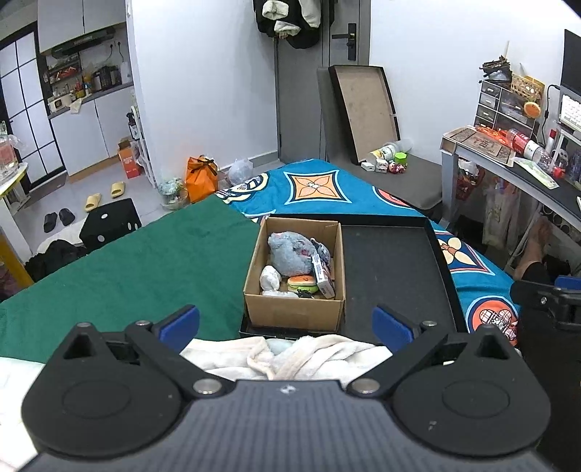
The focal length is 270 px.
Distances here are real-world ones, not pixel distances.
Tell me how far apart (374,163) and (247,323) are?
2.518ft

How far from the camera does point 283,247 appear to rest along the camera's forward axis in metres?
0.482

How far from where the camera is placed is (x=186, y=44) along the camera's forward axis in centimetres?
112.6

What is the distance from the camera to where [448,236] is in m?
0.598

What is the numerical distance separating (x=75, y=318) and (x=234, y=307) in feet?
1.247

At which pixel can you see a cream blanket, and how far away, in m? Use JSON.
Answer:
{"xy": [291, 358], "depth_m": 0.331}

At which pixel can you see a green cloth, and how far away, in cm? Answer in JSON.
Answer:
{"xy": [145, 261], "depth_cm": 58.8}

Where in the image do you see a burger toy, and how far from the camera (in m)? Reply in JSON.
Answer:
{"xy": [302, 283], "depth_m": 0.464}

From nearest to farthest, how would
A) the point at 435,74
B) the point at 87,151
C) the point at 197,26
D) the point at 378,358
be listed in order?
the point at 378,358 < the point at 435,74 < the point at 197,26 < the point at 87,151

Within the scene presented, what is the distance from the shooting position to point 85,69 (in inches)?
67.11

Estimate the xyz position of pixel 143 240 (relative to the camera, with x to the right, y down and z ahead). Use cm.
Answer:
(-37.5, -0.5, 64.2)

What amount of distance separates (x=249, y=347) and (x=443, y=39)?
3.887 feet

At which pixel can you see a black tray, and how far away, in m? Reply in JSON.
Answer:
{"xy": [396, 268], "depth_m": 0.535}

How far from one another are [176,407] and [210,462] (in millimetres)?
17

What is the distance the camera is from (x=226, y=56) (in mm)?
1308

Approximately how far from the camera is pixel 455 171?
0.637 meters

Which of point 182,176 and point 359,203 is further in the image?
point 182,176

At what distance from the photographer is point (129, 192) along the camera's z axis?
1.706 m

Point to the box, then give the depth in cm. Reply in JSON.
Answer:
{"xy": [294, 309], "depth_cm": 38.5}

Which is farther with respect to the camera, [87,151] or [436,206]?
[87,151]

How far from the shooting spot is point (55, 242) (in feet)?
3.130

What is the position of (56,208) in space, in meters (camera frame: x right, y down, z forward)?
(-1.954, -0.287, 1.668)

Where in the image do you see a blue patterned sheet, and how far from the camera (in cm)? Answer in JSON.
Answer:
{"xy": [327, 188], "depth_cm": 78.3}
